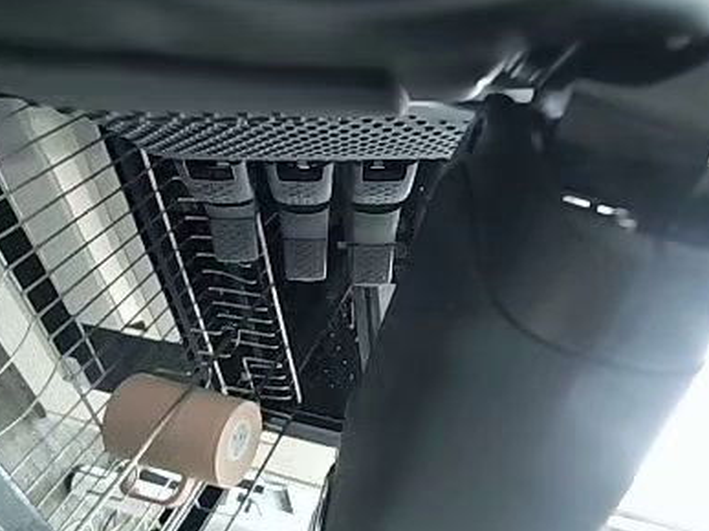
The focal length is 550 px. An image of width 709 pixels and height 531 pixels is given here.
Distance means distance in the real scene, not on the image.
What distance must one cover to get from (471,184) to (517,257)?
0.033ft

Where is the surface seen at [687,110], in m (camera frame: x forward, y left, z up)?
(0.055, -0.033, 0.015)

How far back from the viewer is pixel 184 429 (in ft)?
1.703

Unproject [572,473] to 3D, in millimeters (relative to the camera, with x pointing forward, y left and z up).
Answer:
(72, -28, -27)

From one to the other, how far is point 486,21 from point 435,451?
0.054 m

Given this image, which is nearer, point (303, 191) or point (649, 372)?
point (649, 372)

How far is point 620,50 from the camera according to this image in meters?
0.057

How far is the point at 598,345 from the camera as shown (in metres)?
0.064

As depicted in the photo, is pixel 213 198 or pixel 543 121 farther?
pixel 213 198

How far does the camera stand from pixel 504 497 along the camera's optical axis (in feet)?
0.250

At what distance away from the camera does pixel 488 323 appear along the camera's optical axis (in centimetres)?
6.7

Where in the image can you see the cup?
(176, 429)

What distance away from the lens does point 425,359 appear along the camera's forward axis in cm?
7.2

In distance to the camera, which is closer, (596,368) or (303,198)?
(596,368)

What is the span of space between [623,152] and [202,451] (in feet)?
1.698

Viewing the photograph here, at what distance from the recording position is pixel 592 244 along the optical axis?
2.33 inches

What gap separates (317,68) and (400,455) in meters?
0.053

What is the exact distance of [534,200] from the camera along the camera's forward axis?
0.061 m
